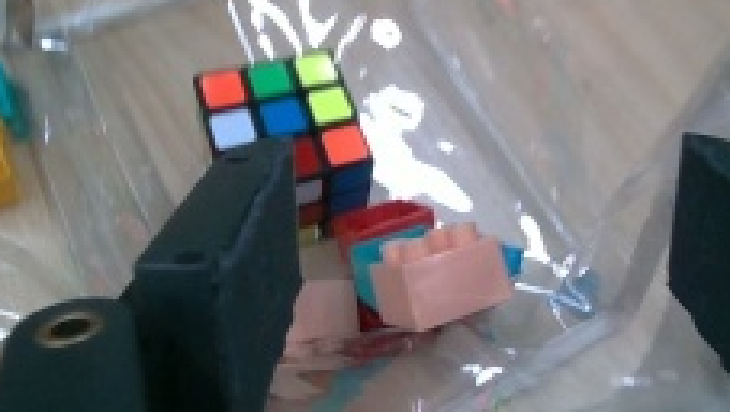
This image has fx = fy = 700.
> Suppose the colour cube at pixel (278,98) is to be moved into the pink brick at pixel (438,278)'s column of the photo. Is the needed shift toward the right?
Yes
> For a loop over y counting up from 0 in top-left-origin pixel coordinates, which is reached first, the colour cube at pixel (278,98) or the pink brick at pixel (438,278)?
The colour cube
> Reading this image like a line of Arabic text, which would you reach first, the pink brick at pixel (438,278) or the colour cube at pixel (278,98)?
The pink brick
